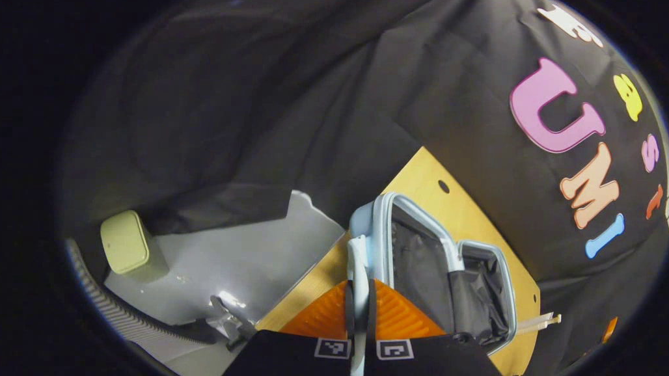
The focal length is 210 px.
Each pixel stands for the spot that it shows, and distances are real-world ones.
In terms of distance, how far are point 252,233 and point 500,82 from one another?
1102mm

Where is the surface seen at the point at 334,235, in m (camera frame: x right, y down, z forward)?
(-0.002, 0.274, 1.045)

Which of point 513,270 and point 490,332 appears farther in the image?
point 513,270

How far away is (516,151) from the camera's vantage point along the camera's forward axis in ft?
1.514

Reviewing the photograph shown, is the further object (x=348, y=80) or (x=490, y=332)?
(x=348, y=80)

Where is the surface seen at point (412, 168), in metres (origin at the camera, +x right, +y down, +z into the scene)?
(0.218, -0.066, 0.558)

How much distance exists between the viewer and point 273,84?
1.411ft

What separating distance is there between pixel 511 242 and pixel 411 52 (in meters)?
0.905

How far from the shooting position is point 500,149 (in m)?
0.500

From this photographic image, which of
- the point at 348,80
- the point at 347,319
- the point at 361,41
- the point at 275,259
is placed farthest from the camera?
the point at 275,259

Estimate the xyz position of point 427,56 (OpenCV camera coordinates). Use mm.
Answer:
(271, -486, 487)

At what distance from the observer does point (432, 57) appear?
1.580 ft

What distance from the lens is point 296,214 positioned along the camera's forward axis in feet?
3.295

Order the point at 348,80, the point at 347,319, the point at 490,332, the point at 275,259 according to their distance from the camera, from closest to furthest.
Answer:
the point at 347,319, the point at 490,332, the point at 348,80, the point at 275,259

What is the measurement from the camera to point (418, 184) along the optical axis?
522 millimetres

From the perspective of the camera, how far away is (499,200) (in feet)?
1.885

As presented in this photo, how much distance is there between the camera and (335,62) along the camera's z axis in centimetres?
50.1

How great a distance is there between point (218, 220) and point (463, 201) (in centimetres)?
90.6

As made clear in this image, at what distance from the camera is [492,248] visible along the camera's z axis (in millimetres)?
368

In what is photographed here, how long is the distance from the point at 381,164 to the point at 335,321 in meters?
0.765

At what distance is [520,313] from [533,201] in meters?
0.490

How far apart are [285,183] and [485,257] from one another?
2.601 feet

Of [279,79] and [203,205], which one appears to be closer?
[279,79]
